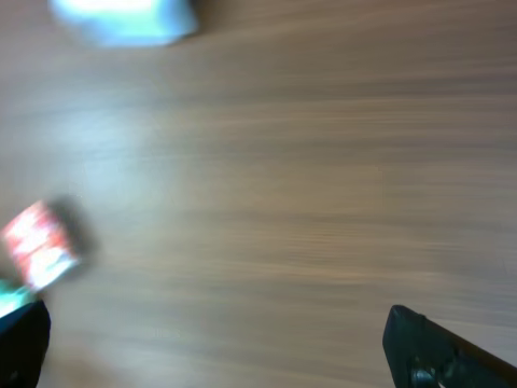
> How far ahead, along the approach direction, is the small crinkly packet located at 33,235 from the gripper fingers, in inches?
8.5
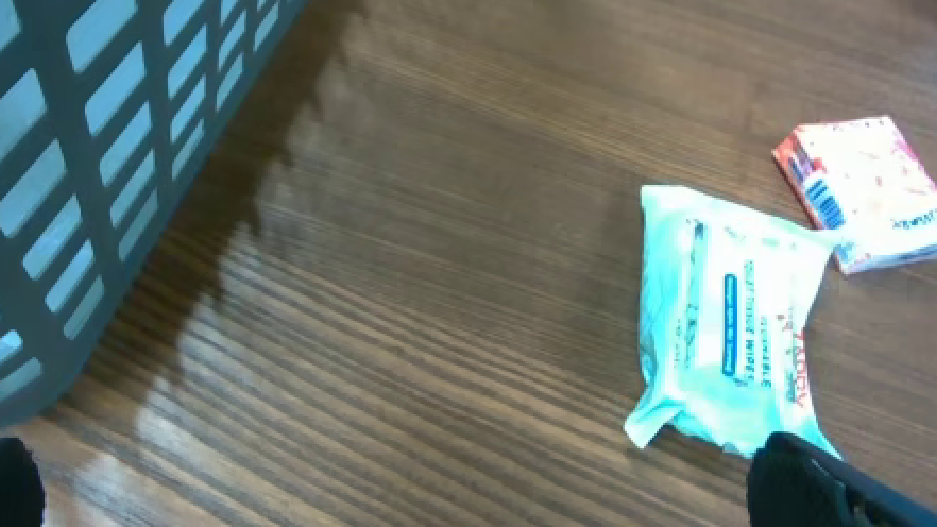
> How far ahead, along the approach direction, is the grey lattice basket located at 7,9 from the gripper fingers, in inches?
2.4
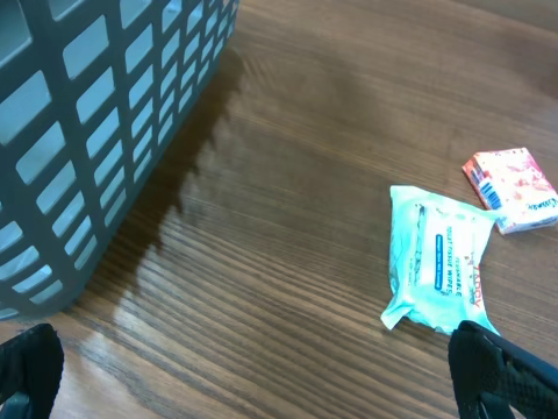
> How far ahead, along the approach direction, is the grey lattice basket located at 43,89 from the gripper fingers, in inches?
2.3
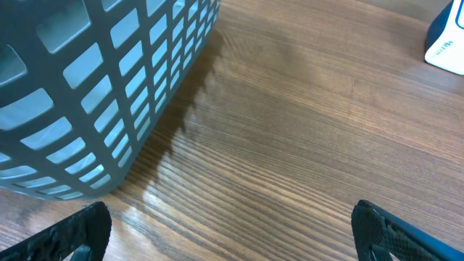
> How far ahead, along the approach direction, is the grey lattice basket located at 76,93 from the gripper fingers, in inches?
1.8
